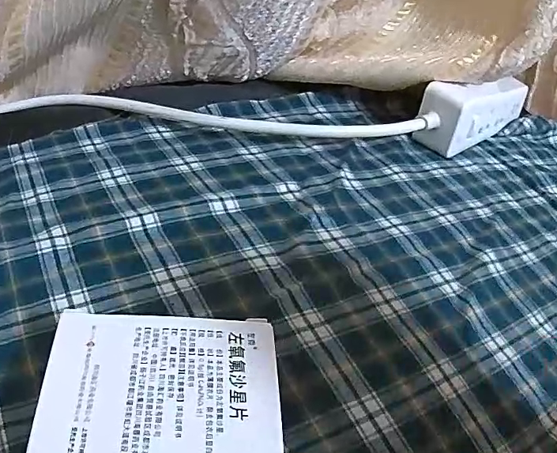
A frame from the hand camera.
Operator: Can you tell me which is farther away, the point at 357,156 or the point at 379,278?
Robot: point at 357,156
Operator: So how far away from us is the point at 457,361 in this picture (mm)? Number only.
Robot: 173
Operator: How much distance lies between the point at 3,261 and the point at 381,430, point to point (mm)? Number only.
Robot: 152
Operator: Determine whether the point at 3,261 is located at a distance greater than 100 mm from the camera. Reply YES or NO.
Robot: YES
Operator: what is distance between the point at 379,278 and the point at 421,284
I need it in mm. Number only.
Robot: 20
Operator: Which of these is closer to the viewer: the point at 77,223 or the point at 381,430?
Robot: point at 381,430
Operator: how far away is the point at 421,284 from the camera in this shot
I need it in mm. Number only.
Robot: 203
